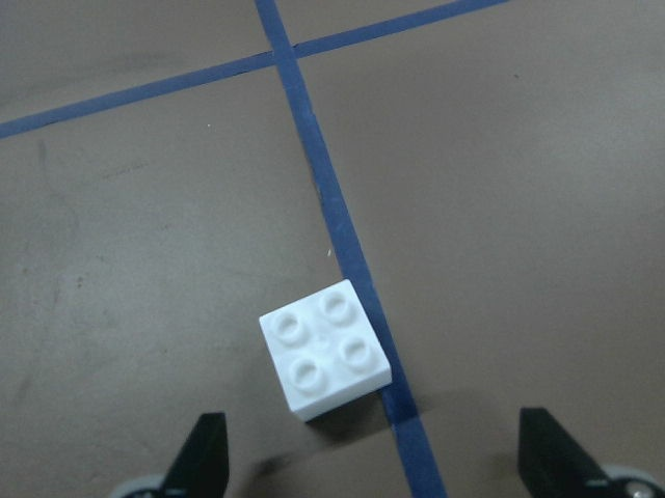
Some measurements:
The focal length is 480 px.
camera-nearest of the surface at 290,194 and the surface at 377,305 ... The surface at 377,305
the surface at 31,175 depth ... 21 centimeters
far object the surface at 18,22 vs the surface at 82,283 ... The surface at 18,22
the surface at 82,283 / the surface at 18,230 distance ... 4 centimeters
distance camera to the surface at 18,230 ... 20 centimeters
the surface at 409,144 range from camera ... 20 centimeters
d(the surface at 409,144, the surface at 31,175) ... 17 centimeters
